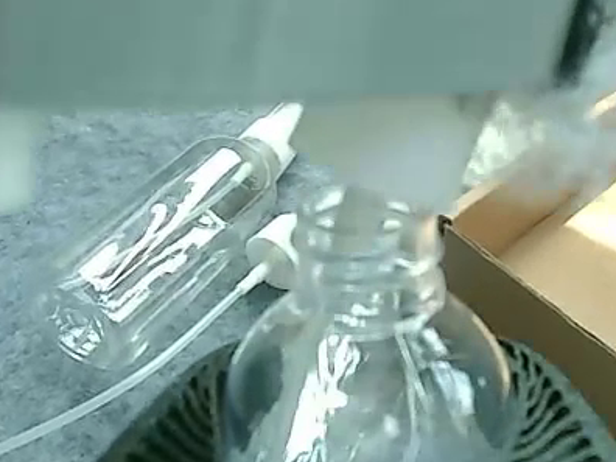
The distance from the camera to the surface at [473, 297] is 229 millimetres.
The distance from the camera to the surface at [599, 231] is 276 millimetres.
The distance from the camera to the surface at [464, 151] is 83 millimetres.
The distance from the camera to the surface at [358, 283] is 92 millimetres.
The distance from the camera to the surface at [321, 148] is 84 millimetres.
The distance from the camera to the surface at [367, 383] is 96 millimetres.
